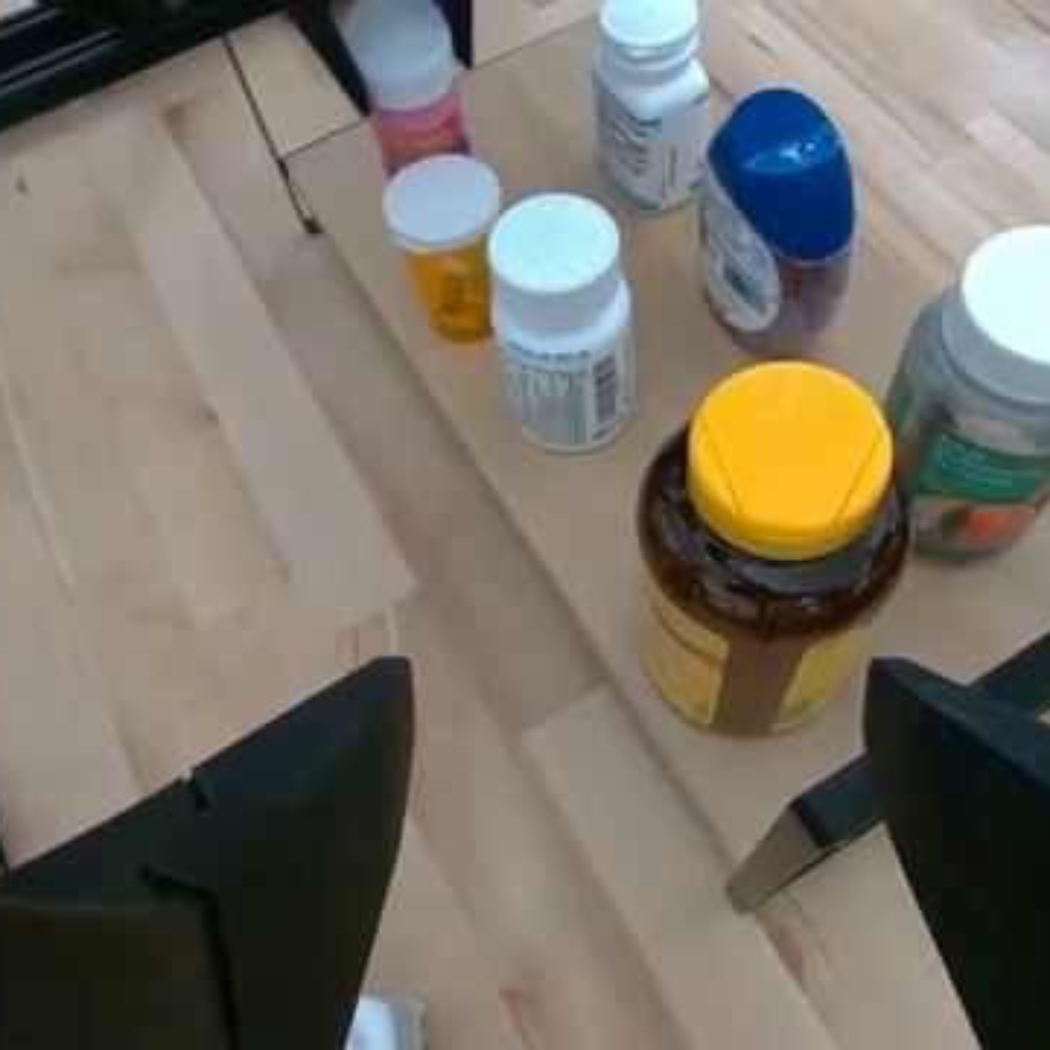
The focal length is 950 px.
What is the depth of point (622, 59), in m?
0.374
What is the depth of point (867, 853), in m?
0.347
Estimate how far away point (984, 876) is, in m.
0.083
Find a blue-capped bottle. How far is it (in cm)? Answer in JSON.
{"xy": [780, 173], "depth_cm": 31.9}
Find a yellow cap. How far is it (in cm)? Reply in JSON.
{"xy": [791, 438], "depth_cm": 22.1}
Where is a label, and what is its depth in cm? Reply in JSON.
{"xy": [564, 389], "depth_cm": 34.5}
